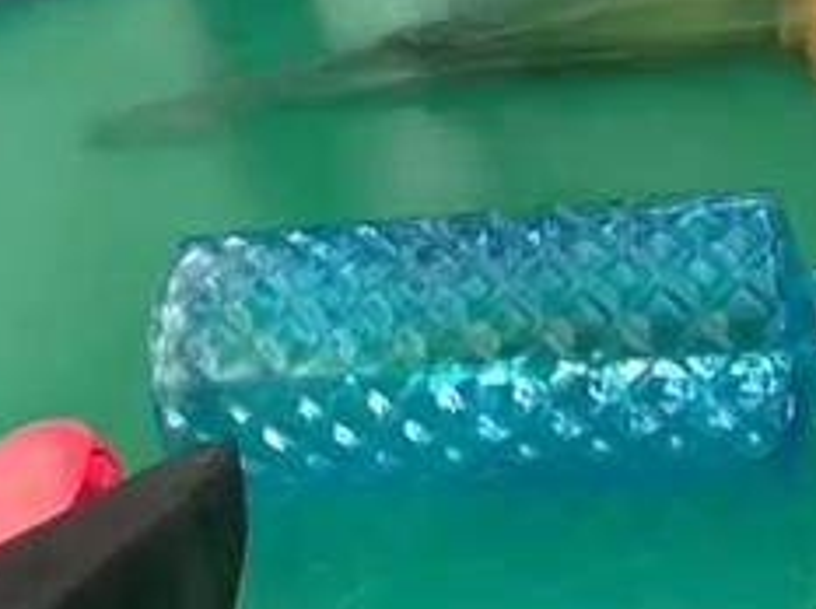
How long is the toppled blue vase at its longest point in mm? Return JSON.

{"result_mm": 122}

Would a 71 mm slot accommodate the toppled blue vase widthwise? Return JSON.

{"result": true}

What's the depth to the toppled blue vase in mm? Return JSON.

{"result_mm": 206}

